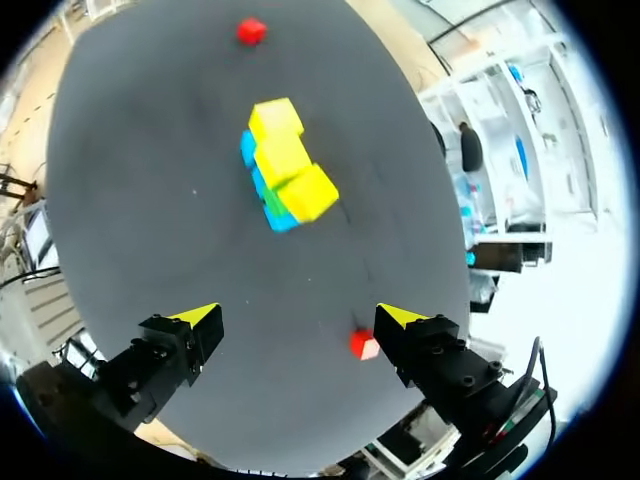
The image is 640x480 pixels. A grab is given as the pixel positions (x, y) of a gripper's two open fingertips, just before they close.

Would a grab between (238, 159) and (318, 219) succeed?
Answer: Yes

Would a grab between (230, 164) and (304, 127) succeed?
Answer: Yes

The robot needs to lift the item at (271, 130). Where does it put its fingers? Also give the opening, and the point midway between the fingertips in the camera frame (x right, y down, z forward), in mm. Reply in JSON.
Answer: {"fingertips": [[236, 177], [308, 136]], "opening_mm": 76, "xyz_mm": [-26, -66, 170]}

